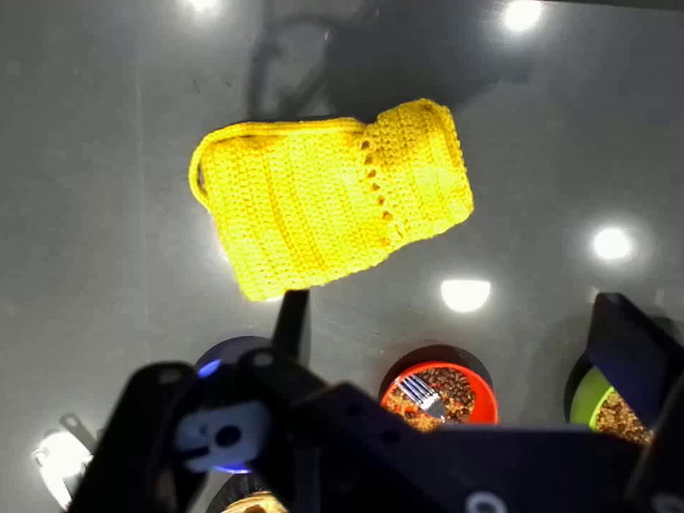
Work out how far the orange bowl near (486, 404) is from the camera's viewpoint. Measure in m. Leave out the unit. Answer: 0.596
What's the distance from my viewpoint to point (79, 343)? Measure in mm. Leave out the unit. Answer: 585
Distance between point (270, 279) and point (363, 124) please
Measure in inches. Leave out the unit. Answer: 7.5
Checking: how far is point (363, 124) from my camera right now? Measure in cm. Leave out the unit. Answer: 54.0
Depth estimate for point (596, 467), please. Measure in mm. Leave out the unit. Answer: 86
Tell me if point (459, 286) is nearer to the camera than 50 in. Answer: yes
